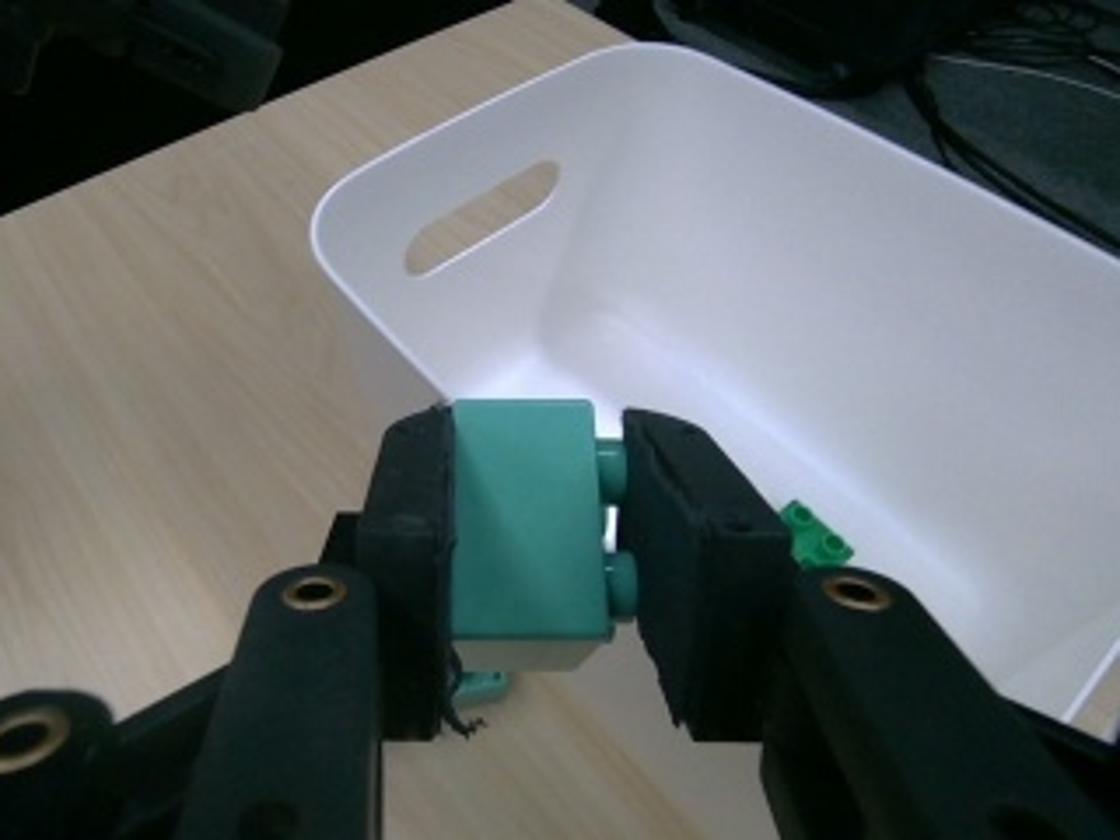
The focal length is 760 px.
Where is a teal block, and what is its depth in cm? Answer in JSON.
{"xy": [530, 533], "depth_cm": 9.5}
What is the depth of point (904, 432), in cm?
31.4
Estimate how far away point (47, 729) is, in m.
0.058
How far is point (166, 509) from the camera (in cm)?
35.1
